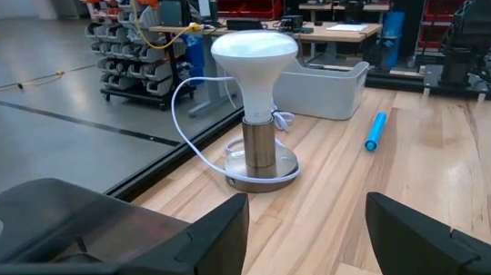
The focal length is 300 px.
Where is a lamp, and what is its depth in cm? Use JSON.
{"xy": [254, 54], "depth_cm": 29.2}
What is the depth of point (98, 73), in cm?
426.8
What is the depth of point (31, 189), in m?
0.239
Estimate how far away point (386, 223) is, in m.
0.089
